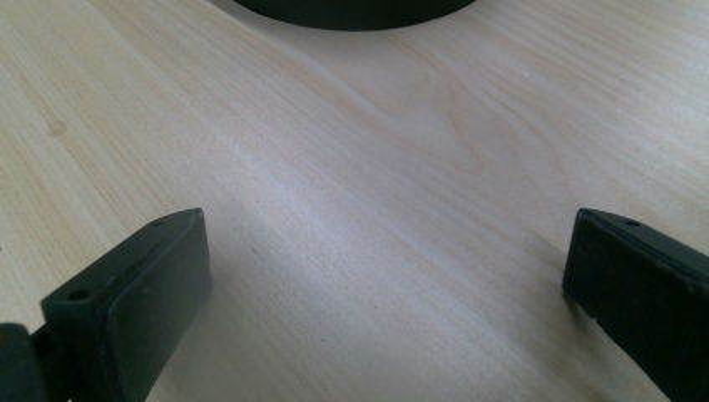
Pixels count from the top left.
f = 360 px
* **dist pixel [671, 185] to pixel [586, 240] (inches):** 2
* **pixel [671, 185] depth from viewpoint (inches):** 4
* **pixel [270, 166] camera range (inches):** 4
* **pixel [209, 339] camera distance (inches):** 4
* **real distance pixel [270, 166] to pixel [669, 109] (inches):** 5
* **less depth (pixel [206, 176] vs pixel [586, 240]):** pixel [586, 240]
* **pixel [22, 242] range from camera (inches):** 4
